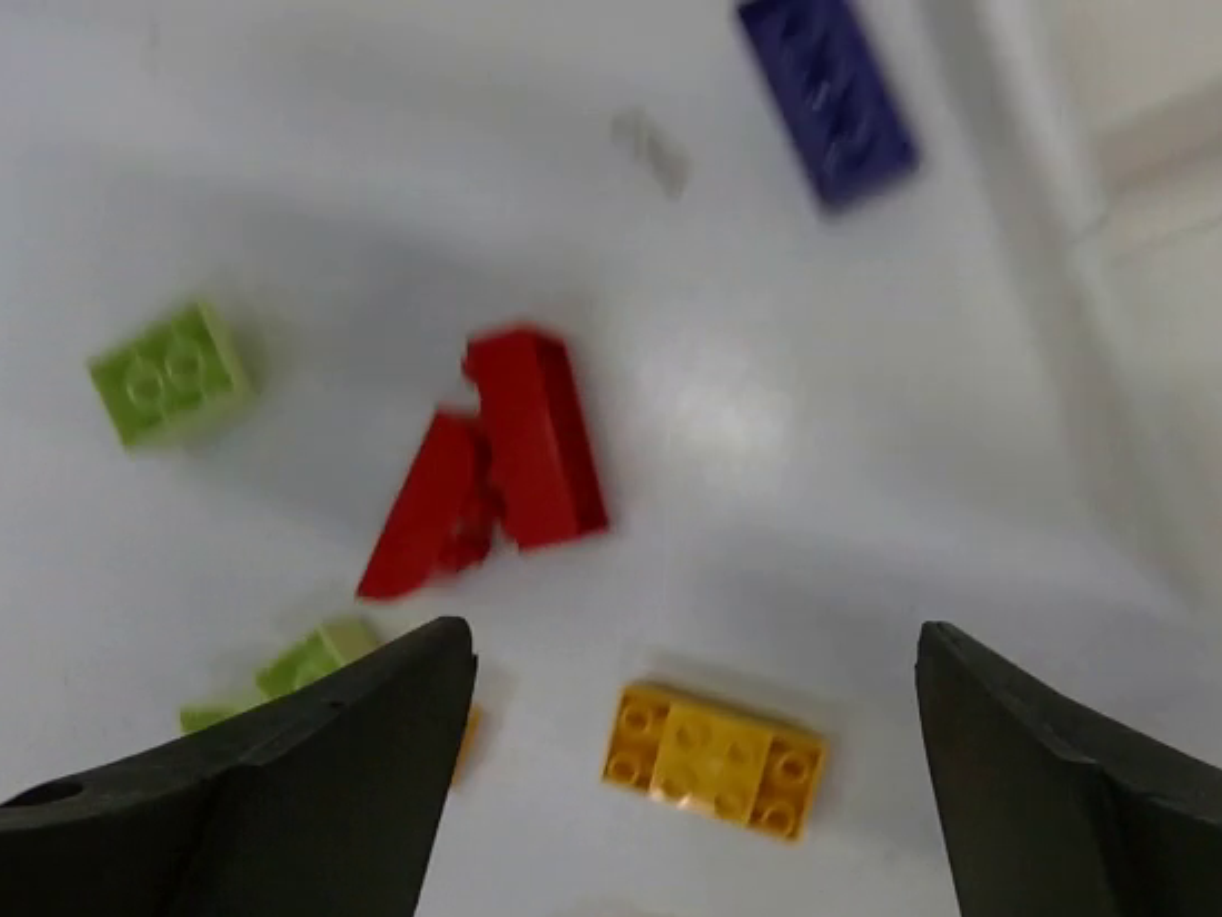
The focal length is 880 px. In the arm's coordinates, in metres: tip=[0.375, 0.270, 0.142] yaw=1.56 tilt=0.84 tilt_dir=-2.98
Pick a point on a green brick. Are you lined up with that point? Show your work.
Green brick: at (174, 379)
Going straight down, the gripper lands at: (783, 570)
Offset right in the picture: about -0.191 m
Offset up in the picture: about 0.060 m
Picture right, in the arm's axes = (cos(yaw), sin(yaw)) = (cos(1.56), sin(1.56)) = (0.011, 1.000)
Picture up, in the arm's axes = (-sin(yaw), cos(yaw)) = (-1.000, 0.011)
Move = offset right * picture right + offset up * picture up = -0.191 * (0.011, 1.000) + 0.060 * (-1.000, 0.011) = (-0.062, -0.190) m
Target = tip + move = (0.375, 0.270) + (-0.062, -0.190) = (0.313, 0.080) m
Distance to move = sqrt((-0.062)^2 + (-0.190)^2) = 0.200 m
Lined up (within 0.02 m)? 0.200 >= 0.02, so no
